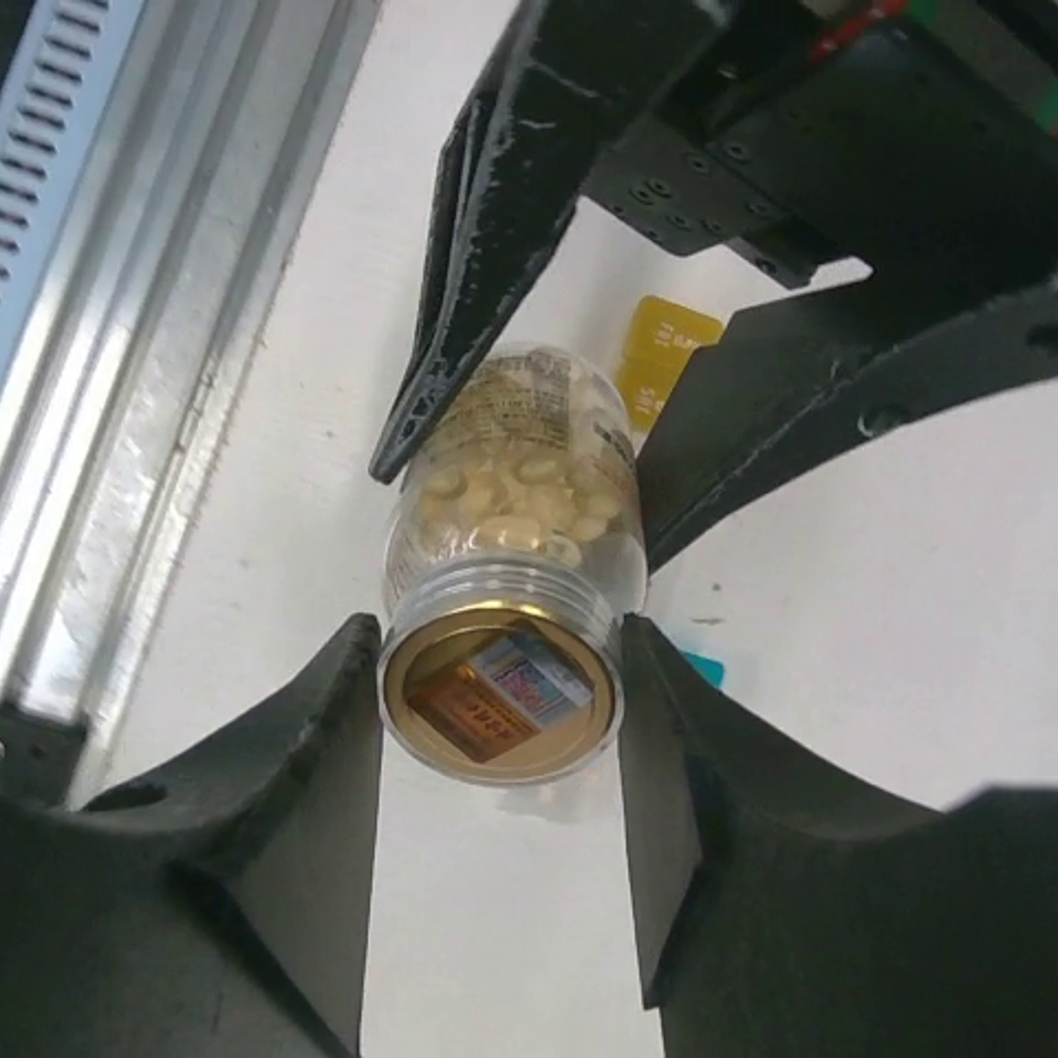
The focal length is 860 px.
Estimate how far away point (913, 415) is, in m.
0.151
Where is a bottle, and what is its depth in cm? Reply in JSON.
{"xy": [514, 560], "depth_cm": 13.5}
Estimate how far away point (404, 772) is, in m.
0.082
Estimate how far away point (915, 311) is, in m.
0.139
